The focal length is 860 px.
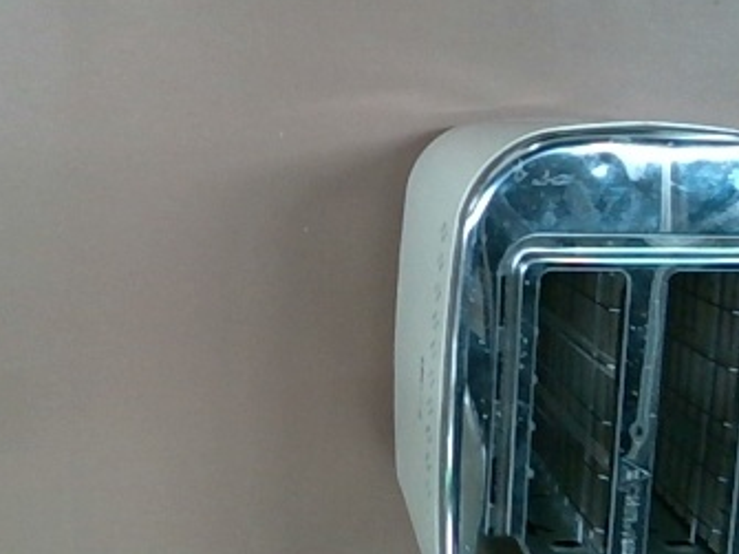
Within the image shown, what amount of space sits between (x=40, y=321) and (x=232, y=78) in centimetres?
18.9

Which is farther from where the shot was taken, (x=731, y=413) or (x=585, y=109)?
(x=585, y=109)

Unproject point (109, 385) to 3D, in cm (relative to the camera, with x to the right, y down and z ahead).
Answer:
(-16.2, 6.7, 52.0)

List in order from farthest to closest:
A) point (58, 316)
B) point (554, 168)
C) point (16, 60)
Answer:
point (58, 316), point (16, 60), point (554, 168)

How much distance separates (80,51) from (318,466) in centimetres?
29.3

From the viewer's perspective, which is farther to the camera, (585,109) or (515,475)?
(585,109)

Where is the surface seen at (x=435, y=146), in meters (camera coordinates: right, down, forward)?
(0.036, -0.073, 0.479)

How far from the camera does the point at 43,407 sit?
519 mm

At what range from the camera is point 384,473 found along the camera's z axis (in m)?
0.549

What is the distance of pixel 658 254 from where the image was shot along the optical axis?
346 millimetres

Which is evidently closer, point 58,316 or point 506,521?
point 506,521

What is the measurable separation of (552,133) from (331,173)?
0.629 feet

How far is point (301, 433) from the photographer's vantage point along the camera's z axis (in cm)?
53.9

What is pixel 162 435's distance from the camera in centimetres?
53.0

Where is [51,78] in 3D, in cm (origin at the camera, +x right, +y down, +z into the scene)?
(-18.7, -11.7, 48.1)

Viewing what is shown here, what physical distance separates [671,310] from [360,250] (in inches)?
7.21

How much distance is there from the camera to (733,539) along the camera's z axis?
386 millimetres

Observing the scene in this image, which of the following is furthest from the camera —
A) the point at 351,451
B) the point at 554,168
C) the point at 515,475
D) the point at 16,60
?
the point at 351,451

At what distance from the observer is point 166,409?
0.527 m

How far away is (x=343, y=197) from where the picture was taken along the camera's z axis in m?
0.513

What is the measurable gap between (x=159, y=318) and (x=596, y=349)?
26.4cm

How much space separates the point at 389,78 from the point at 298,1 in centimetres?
6.9

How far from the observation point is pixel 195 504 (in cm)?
54.1
